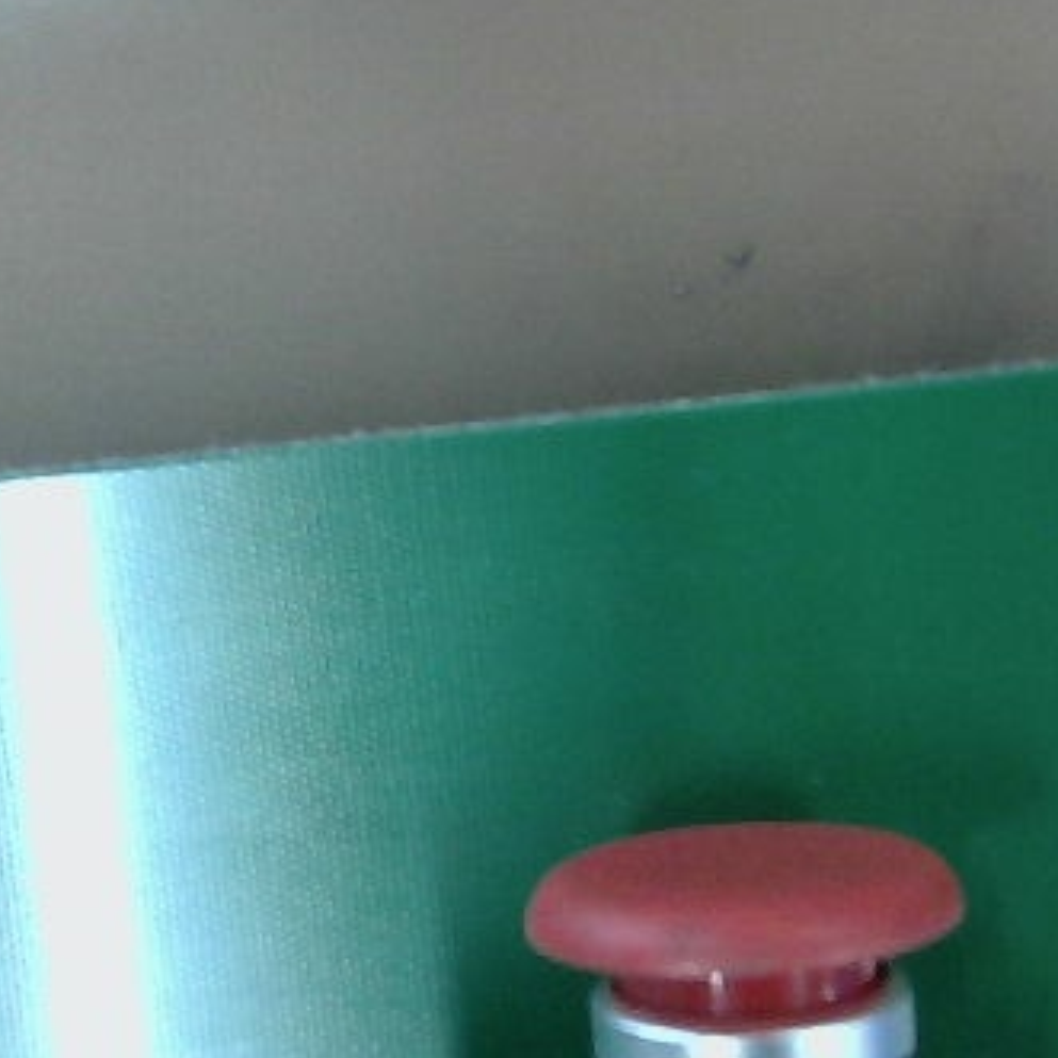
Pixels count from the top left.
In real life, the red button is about 0.04m long.
